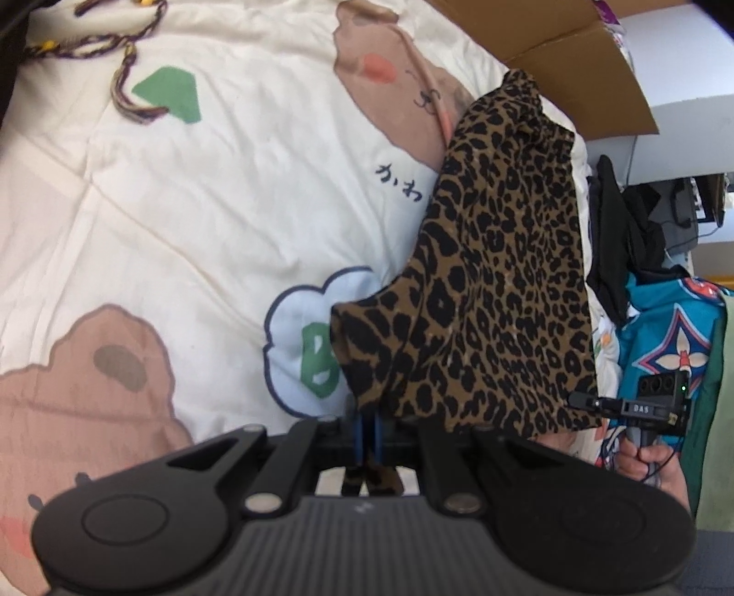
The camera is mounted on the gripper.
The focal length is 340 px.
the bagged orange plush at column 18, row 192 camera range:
Not in the image.
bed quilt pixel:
column 206, row 206
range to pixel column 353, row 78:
21.7 centimeters.
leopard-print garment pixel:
column 499, row 293
